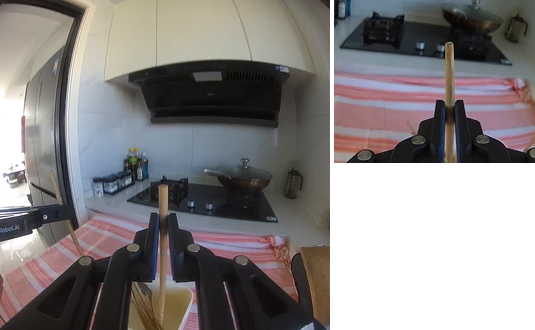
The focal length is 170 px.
**depth of the lidded wok near (472, 18)
A rough figure will do.**
0.68 meters

**I'd like to know the distance between the lidded wok near (472, 18) and the spot at (389, 41). A rough figure will do.**
0.37 meters

**Distance of the spot at (529, 77) from the lens? A rough figure will do.**
0.68 meters

**I'm wondering how far the spot at (534, 102) is from the upright wooden chopstick near (449, 71). A rough figure will do.**
0.61 meters

**depth from camera for the upright wooden chopstick near (449, 71)
A rough figure will do.**
0.13 meters

